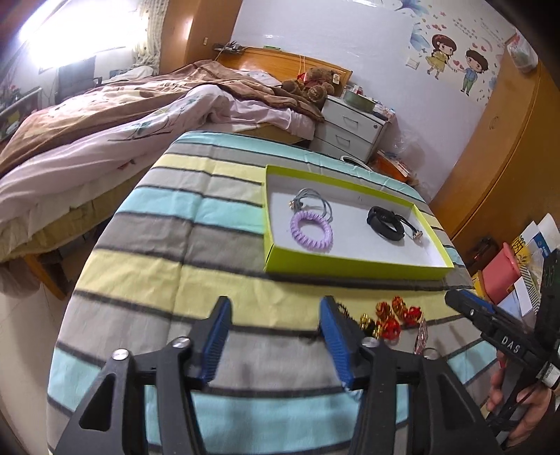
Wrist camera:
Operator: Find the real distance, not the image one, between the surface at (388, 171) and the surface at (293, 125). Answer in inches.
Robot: approximately 30.8 inches
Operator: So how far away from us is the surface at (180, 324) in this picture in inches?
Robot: approximately 5.6 inches
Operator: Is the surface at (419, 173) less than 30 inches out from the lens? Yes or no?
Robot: no
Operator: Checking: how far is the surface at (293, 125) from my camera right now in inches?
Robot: approximately 40.4 inches
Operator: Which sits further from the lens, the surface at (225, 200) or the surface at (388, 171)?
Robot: the surface at (388, 171)
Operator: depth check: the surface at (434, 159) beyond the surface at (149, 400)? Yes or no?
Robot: yes
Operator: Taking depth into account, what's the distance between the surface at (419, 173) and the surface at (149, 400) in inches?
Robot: approximately 74.6 inches
